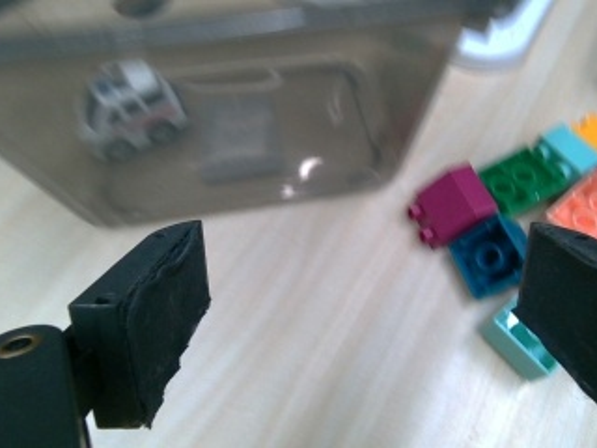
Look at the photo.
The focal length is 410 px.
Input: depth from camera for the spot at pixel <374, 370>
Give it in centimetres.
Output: ~19.3 cm
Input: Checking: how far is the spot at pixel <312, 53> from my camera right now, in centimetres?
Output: ~14.5 cm
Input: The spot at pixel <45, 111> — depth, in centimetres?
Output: ~15.3 cm
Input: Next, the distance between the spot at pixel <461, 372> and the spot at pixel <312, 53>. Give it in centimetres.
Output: ~15.8 cm
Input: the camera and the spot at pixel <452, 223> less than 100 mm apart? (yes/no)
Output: no
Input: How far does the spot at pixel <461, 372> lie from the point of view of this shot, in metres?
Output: ~0.190 m
